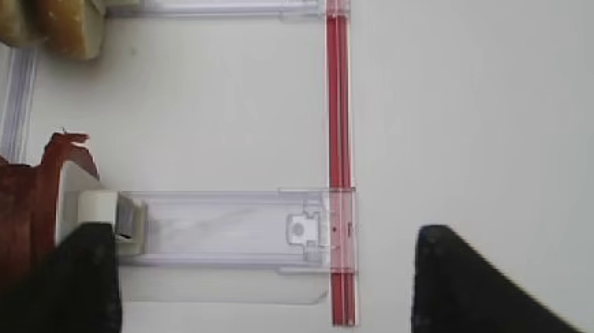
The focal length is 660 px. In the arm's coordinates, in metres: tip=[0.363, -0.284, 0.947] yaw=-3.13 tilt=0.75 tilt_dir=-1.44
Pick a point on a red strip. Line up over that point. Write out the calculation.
Red strip: at (337, 23)
Where the gripper would land: (308, 316)
Gap right in the image ≈ 0.018 m
Gap up in the image ≈ 0.145 m
Image right, in the arm's axes = (cos(yaw), sin(yaw)) = (cos(-3.13), sin(-3.13)) = (-1.000, -0.012)
Image up, in the arm's axes = (-sin(yaw), cos(yaw)) = (0.012, -1.000)
Move = gap right · image right + gap up · image up = 0.018 · (-1.000, -0.012) + 0.145 · (0.012, -1.000) = (-0.016, -0.145) m
Target = tip + move = (0.363, -0.284) + (-0.016, -0.145) = (0.347, -0.429) m
Length of the move = √((-0.016)² + (-0.145)²) = 0.146 m
Lined up before the move (within 0.02 m)? 0.146 ≥ 0.02, so no
